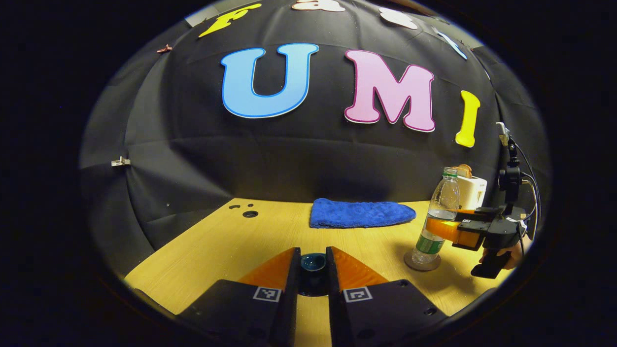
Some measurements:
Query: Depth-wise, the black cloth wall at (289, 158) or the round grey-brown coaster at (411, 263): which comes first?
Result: the round grey-brown coaster
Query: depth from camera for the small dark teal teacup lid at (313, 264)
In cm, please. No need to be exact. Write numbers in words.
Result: twelve centimetres
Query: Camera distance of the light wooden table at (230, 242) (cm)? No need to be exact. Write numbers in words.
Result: thirty-three centimetres
